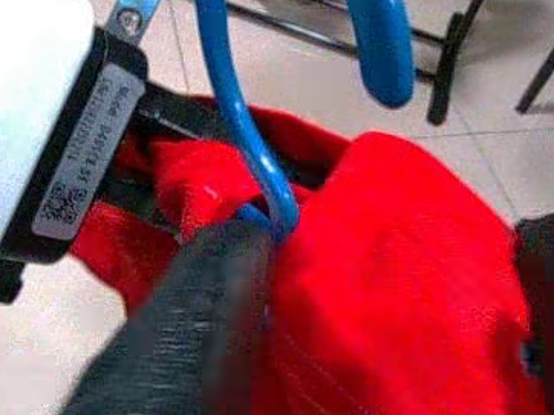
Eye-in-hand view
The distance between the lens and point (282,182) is 11.4 centimetres.
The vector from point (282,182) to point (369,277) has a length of 2.4 centimetres.
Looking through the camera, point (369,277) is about 10.8 centimetres away.
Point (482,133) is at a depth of 114.1 centimetres.
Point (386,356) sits 10.2 centimetres from the camera.
